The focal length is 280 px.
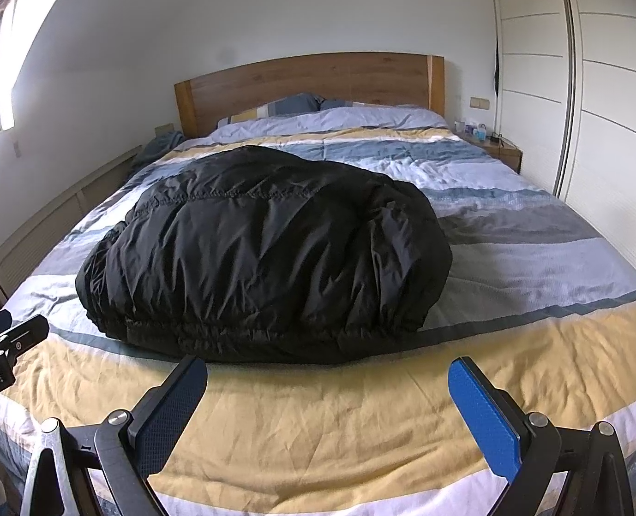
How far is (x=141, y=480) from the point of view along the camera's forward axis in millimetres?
40

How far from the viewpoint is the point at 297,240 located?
11.26 inches

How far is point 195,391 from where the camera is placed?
0.093 m

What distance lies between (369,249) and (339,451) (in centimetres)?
20.8

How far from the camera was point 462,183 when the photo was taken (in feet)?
2.368

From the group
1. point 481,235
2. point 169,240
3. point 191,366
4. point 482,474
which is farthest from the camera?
point 481,235

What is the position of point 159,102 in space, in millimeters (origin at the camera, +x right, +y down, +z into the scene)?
(-1183, -1171, 1646)

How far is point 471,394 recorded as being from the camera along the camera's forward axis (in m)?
0.082

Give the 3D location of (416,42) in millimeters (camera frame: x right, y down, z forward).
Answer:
(645, -1490, 1449)

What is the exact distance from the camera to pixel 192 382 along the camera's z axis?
0.303 feet

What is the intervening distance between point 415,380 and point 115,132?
222.5 centimetres

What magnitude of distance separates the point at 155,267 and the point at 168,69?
2061mm

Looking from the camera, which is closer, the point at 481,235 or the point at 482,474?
the point at 482,474

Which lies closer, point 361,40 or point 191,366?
point 191,366

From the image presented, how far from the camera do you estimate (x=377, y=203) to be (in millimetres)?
356

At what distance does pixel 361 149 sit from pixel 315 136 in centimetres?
37.8

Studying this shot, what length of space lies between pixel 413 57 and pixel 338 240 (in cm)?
189.5

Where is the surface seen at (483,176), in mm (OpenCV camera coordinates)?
(522, -269, 772)

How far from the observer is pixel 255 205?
1.036ft

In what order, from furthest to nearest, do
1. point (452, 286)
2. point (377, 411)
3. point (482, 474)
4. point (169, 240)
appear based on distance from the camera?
point (452, 286) → point (169, 240) → point (377, 411) → point (482, 474)

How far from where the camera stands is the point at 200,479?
0.197 metres

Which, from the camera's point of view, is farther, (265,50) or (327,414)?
(265,50)

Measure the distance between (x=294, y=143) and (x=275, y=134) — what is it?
294 millimetres
